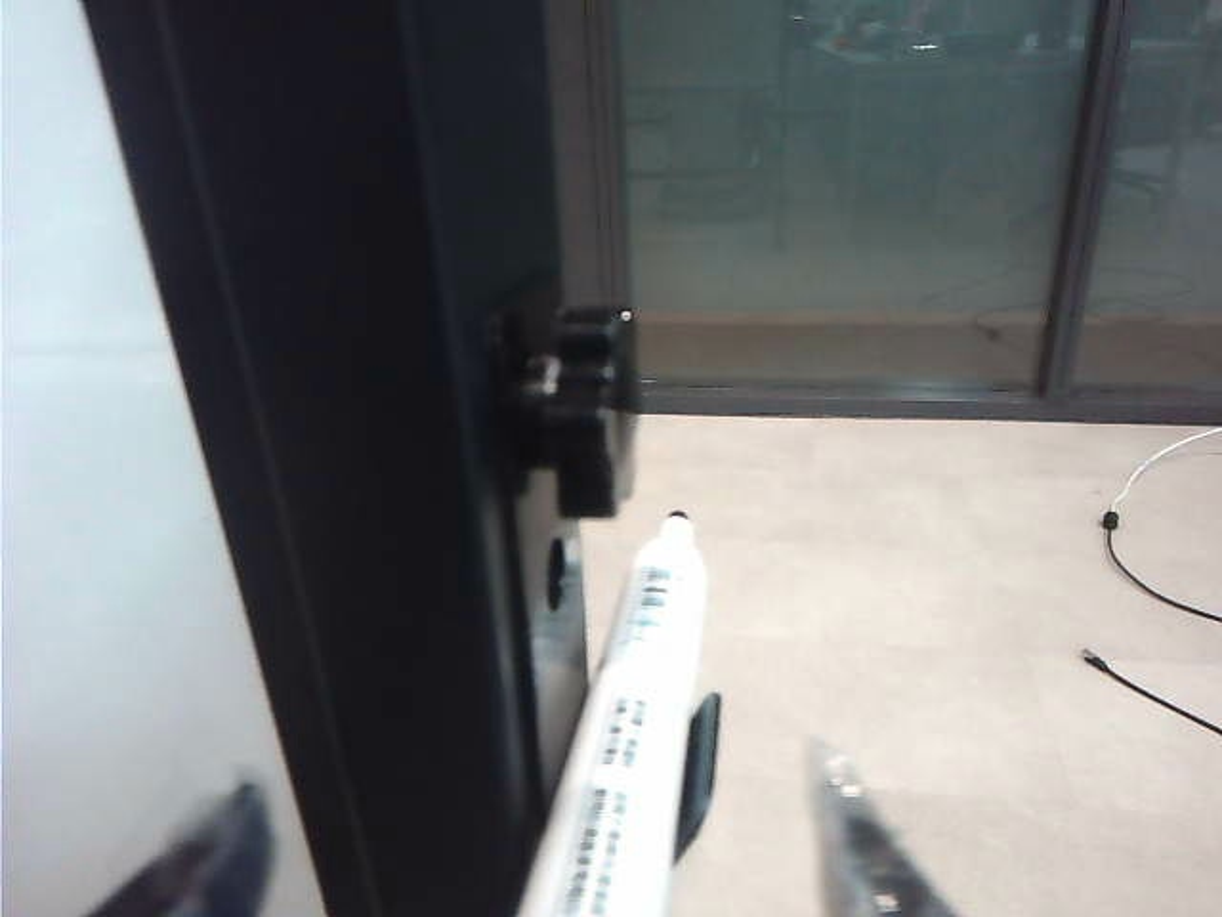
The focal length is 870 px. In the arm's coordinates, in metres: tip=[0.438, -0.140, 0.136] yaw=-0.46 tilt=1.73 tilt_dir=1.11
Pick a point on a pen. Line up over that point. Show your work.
Pen: pixel (631, 738)
Going straight down, the gripper lands at: (540, 793)
Gap right in the picture ≈ 0.010 m
Gap up in the picture ≈ 0.012 m
Picture right, in the arm's axes = (cos(yaw), sin(yaw)) = (cos(-0.46), sin(-0.46)) = (0.896, -0.444)
Picture up, in the arm's axes = (-sin(yaw), cos(yaw)) = (0.444, 0.896)
Move = gap right · picture right + gap up · picture up = 0.010 · (0.896, -0.444) + 0.012 · (0.444, 0.896) = (0.014, 0.006) m
Goal = tip + move = (0.438, -0.140) + (0.014, 0.006) = (0.452, -0.134) m
Length of the move = √(0.014² + 0.006²) = 0.015 m
Lined up to begin with (within 0.02 m)? 0.015 < 0.02, so yes
